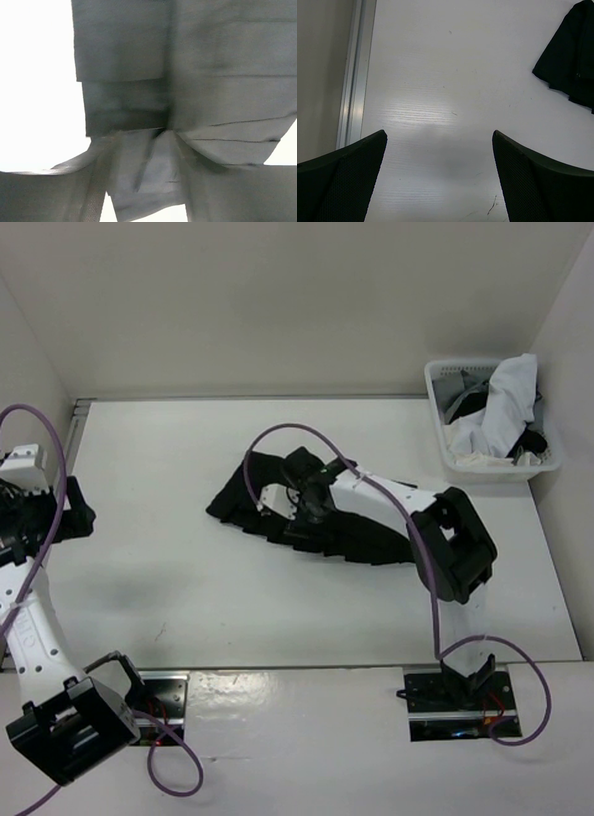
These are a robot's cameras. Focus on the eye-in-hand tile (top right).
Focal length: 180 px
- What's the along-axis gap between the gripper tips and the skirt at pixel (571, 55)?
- approx. 259 millimeters
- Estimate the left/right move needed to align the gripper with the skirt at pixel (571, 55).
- right 271 millimeters
